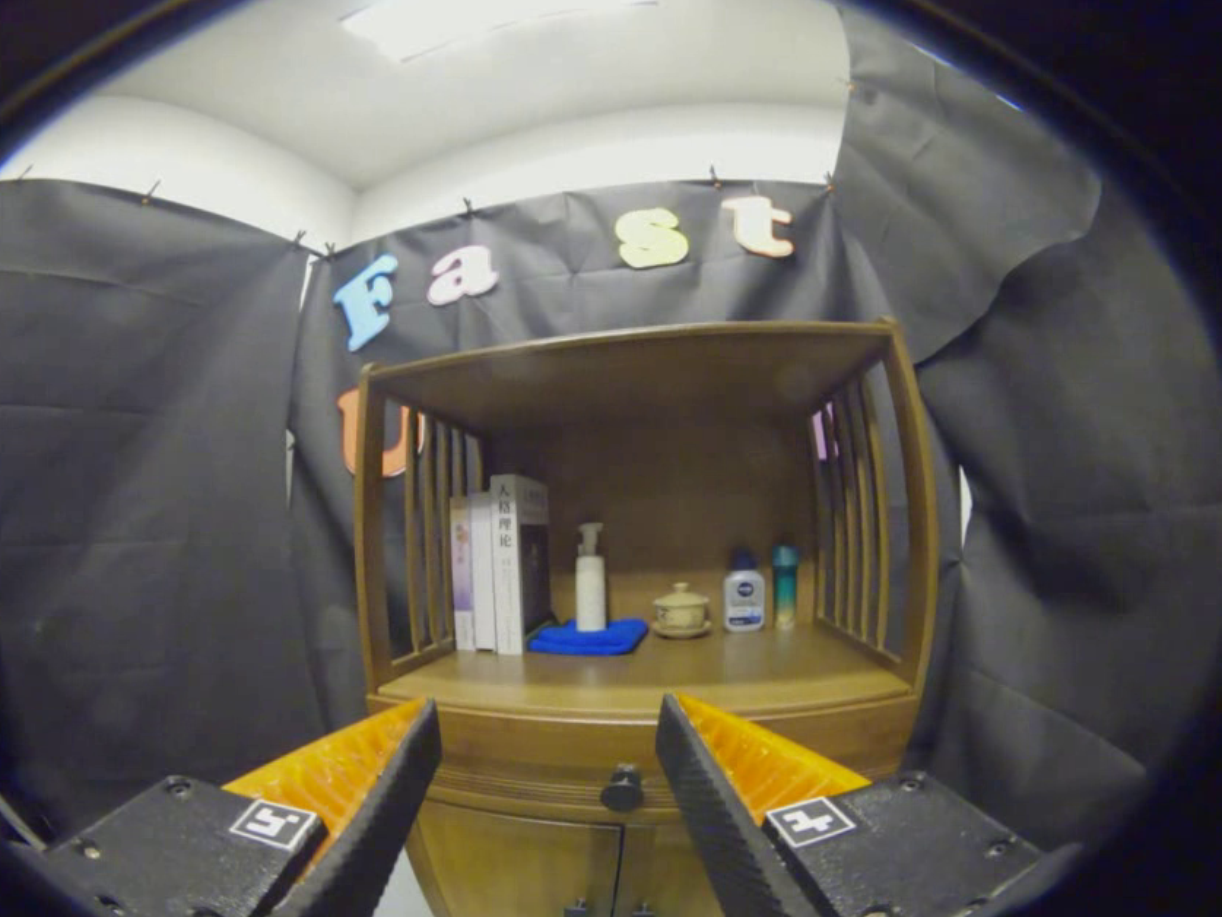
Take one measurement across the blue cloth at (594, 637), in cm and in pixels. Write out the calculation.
Actual size ≈ 14.4 cm
Edges: (533, 637), (641, 637)
Size in pixels = 641 - 533 = 108 px
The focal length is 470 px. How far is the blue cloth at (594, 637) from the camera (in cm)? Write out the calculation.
Depth = focal length × actual size / size in pixels = 470 × 14.4 / 108 = 62.7 cm
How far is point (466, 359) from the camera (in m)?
0.451
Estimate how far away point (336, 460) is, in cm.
120.2
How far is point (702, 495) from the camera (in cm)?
70.3
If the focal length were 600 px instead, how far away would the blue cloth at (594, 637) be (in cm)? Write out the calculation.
Depth = focal length × actual size / size in pixels = 600 × 14.4 / 108 = 80.0 cm
